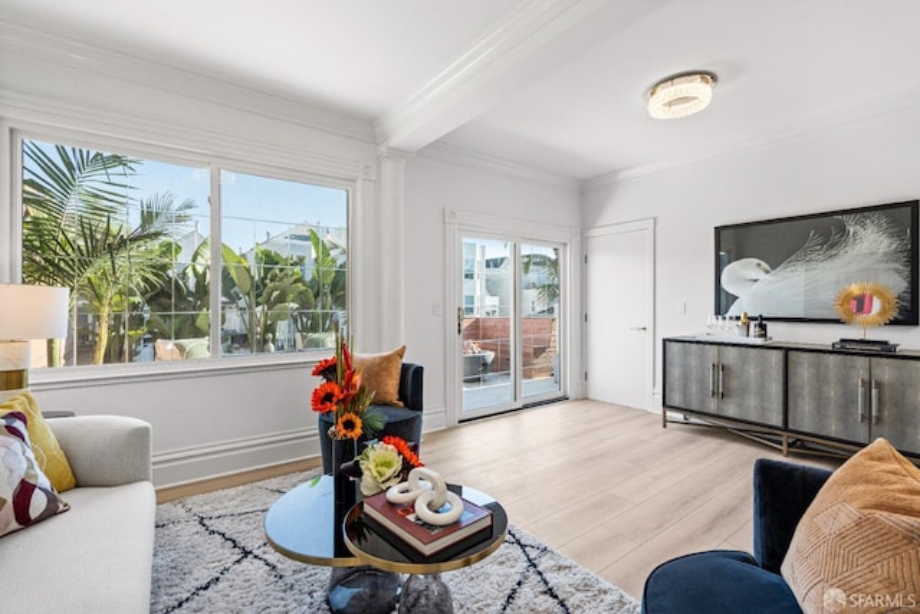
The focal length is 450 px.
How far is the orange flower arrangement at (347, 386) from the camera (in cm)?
162.1
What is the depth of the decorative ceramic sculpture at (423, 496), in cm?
139.1
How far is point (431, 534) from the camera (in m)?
1.32
